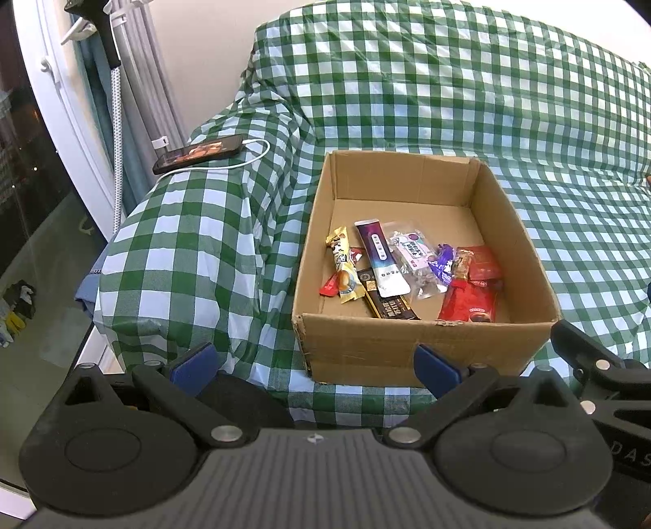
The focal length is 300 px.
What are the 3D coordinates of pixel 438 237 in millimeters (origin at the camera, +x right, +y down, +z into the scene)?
(203, -58, 478)

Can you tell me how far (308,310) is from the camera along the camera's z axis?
1.117 ft

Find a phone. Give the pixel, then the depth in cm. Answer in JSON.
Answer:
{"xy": [199, 153], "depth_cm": 46.0}

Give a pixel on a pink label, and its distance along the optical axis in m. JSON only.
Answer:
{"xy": [413, 252], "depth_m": 0.435}

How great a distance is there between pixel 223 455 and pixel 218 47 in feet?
3.566

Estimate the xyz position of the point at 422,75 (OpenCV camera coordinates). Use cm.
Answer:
(26.1, -48.7, 60.4)

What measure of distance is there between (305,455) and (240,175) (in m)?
0.457

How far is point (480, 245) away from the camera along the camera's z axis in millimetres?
442

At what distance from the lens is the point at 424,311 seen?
0.383m

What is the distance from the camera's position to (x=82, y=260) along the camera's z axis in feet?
3.094

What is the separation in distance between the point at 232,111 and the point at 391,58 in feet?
1.356

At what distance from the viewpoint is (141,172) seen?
777mm

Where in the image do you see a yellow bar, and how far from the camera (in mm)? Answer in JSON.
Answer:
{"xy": [344, 271], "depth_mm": 400}

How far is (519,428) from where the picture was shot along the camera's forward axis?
0.172 feet

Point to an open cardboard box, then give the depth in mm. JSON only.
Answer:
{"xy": [366, 349], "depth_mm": 295}

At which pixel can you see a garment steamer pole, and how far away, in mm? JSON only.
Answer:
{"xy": [116, 122], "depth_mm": 577}

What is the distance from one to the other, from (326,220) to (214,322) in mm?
247

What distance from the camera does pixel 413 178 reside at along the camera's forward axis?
507mm

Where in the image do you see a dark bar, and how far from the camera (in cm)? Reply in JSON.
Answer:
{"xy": [391, 305], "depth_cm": 37.3}

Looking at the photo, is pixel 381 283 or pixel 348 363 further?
pixel 381 283

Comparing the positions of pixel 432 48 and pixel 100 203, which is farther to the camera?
pixel 100 203

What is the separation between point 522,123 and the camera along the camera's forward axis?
24.01 inches

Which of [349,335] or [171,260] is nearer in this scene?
[349,335]
